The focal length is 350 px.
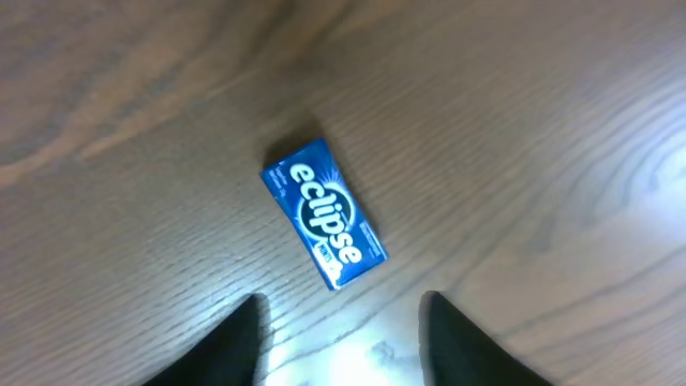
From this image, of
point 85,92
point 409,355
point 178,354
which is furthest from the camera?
point 409,355

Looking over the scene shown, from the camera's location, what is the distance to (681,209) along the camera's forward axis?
24.0 cm

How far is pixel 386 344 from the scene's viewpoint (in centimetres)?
22.3

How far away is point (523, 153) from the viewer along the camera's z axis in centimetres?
22.0

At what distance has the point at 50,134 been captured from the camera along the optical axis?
184 millimetres

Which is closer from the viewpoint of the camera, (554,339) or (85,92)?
(85,92)

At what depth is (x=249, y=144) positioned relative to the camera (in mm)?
198

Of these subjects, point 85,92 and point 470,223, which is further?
point 470,223

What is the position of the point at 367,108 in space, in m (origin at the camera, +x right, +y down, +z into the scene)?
(0.016, -0.048, 0.204)

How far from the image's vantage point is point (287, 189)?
18.2 cm

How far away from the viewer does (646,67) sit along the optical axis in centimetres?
22.4

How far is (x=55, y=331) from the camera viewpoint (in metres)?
0.196

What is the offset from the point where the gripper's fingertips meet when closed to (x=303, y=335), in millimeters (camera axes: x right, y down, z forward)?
(-22, 54, 120)

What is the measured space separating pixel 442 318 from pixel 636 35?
0.252m

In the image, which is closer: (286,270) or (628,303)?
(286,270)

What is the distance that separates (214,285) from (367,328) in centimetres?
9.7

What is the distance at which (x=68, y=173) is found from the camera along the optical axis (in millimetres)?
187

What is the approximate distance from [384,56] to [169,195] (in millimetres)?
146

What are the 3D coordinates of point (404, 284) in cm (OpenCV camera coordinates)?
(4.1, 5.9, 22.0)

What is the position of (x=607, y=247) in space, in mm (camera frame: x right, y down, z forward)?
(183, 38, 236)

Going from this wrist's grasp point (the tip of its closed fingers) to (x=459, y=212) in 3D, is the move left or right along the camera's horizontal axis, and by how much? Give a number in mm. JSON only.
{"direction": "right", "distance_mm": 76}

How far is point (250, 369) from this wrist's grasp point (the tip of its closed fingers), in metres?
0.026

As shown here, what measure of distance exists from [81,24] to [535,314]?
1.058 feet

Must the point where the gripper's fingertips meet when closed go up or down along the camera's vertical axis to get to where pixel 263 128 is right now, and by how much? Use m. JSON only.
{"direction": "up", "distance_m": 0.071}

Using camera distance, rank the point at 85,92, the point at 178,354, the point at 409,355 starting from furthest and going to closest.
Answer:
1. the point at 409,355
2. the point at 178,354
3. the point at 85,92

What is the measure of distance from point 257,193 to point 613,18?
0.247 metres

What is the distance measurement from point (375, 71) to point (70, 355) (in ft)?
0.790
